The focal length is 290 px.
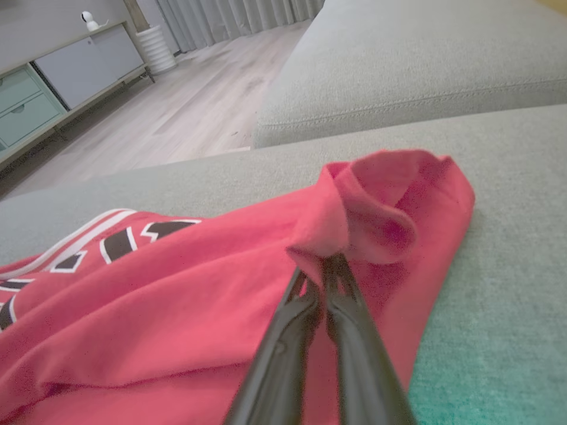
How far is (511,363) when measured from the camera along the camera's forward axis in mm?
90

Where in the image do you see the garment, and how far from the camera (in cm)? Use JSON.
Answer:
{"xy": [147, 307], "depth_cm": 12.5}

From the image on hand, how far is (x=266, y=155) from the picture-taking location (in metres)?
0.284

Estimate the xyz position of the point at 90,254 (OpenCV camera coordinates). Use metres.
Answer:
(-0.102, 0.023, 0.164)

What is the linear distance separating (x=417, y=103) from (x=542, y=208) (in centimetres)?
28.2

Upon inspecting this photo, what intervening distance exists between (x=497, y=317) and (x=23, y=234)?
0.403m

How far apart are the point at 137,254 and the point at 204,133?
1.449m

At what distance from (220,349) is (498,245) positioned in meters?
0.131

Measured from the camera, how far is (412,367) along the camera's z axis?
98 millimetres

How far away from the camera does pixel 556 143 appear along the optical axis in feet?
0.568

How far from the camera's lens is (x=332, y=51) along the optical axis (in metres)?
0.536

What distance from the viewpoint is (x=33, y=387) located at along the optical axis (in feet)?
0.399

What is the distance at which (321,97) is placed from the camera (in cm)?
43.8

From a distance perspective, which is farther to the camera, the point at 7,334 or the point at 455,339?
the point at 7,334

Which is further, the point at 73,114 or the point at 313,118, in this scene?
the point at 73,114

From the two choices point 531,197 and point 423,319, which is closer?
point 423,319

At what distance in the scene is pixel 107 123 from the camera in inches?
87.41

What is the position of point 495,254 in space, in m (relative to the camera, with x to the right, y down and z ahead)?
(0.098, 0.019, 0.122)
